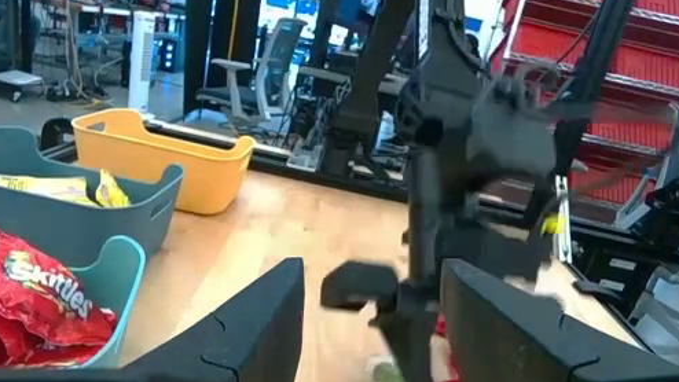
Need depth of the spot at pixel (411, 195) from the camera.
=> Depth: 354 mm.
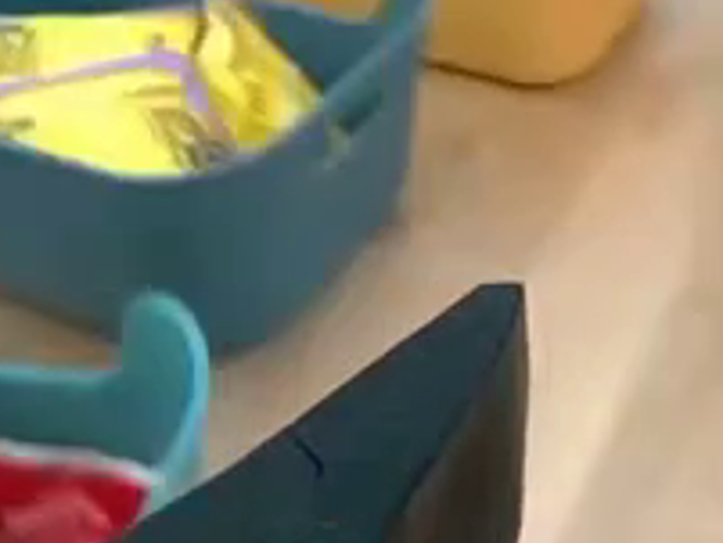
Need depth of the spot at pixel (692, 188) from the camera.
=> Depth: 432 mm.
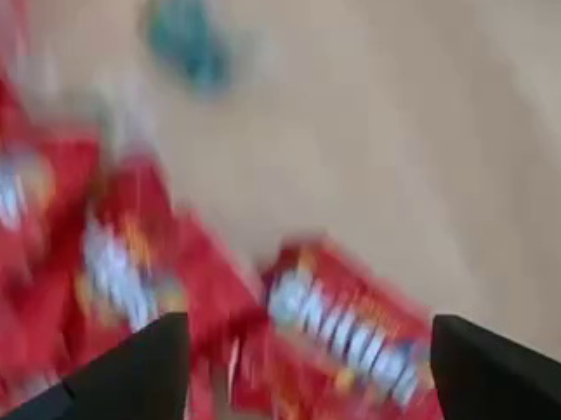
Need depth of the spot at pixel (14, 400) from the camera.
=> Depth: 167 mm.
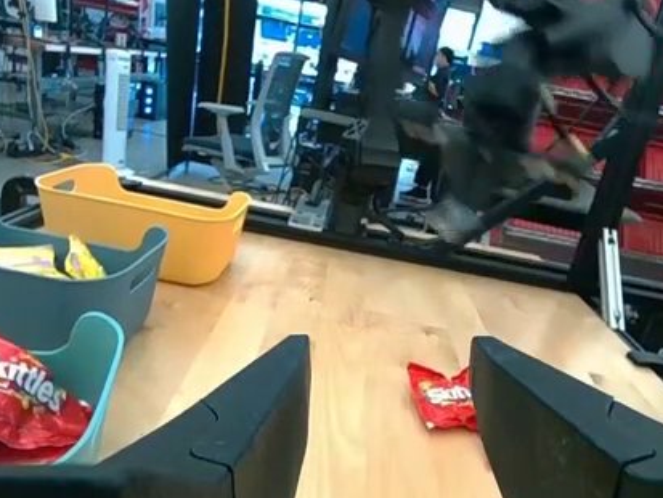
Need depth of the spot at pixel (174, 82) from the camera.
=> Depth: 3287 mm.
